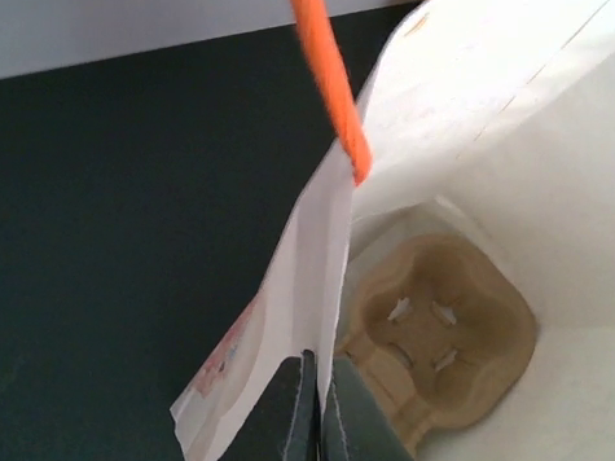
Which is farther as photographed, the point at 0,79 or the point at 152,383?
the point at 0,79

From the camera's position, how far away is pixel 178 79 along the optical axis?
0.400m

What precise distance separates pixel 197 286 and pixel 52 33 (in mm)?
204

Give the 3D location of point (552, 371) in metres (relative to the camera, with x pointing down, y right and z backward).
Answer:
(0.074, 0.129, -0.269)

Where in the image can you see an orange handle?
(312, 21)

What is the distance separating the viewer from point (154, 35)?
0.391 meters

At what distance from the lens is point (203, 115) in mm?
395

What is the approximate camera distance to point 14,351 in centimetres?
30.4

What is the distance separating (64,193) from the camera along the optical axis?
1.129ft

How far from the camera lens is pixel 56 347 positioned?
0.311 metres

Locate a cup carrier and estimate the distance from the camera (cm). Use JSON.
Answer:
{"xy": [434, 326], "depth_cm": 32.1}

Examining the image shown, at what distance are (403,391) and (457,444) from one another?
0.041 metres

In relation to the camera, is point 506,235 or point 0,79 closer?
point 506,235

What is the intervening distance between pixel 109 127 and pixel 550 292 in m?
0.313

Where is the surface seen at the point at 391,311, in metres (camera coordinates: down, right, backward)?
(0.051, 0.053, -0.323)

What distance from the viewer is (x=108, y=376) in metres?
0.314

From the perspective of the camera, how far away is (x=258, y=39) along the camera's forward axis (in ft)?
1.430

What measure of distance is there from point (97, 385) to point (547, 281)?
0.880ft

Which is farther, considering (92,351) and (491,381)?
(92,351)
